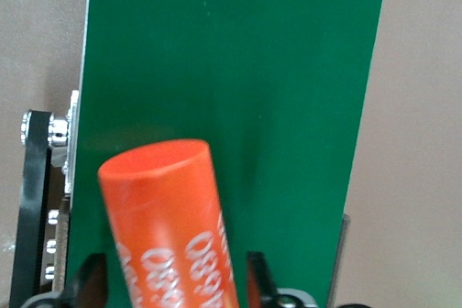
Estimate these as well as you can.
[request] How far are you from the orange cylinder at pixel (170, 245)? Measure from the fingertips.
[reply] About 43 mm from the orange cylinder at pixel (170, 245).
